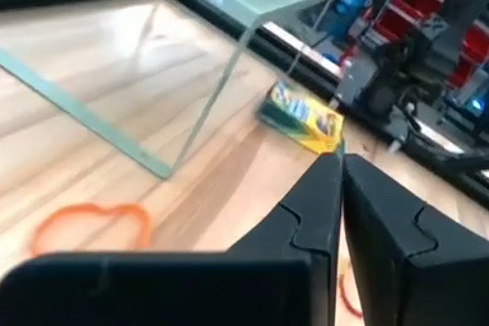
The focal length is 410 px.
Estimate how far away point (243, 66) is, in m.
0.561
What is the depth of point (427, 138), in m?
0.644
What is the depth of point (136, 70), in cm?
41.9
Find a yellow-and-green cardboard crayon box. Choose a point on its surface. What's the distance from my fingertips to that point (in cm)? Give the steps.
Where the fingertips would meet: at (343, 175), depth ≈ 11.0 cm
Yellow-and-green cardboard crayon box: at (294, 112), depth ≈ 47.5 cm
Ahead = object depth - fingertip depth = 47.5 - 11.0 = 36.5 cm
Right of the fingertips ≈ -2.2 cm
Down from the fingertips ≈ -0.8 cm
Total distance = √(ahead² + right² + down²) = √(36.5² + (-2.2)² + (-0.8)²) = 36.6 cm
